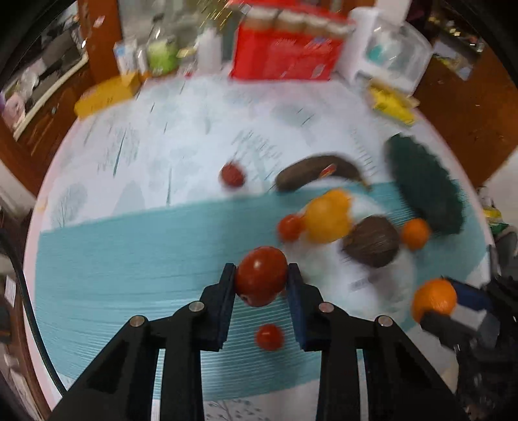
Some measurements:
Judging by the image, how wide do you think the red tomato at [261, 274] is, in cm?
About 3.6 cm across.
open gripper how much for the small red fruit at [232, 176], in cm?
It measures about 2.7 cm.
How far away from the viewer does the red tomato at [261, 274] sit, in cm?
Looks like 10.3 cm.
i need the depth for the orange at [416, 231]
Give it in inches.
Estimated at 8.4 in.
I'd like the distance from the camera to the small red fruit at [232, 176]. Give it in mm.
234 mm, roughly.
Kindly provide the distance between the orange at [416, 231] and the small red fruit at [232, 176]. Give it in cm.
That's roughly 26.2 cm.
